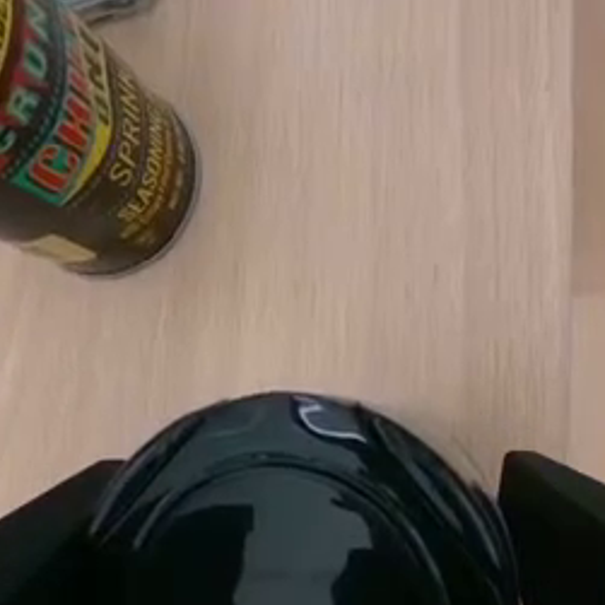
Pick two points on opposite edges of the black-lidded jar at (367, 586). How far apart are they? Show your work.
Real span ~ 4.2 cm
Edge pixels: (92, 586), (517, 586)
Span in pixels = 517 - 92 = 425 px
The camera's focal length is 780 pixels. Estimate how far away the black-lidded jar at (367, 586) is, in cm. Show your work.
Distance from the camera = focal length * real span / span in pixels = 780 * 4.2 / 425 = 7.7 cm
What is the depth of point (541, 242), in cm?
17.0
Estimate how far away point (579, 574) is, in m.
0.087
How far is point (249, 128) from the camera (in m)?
0.190
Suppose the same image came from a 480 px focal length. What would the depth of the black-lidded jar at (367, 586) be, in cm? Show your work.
Distance from the camera = focal length * real span / span in pixels = 480 * 4.2 / 425 = 4.7 cm
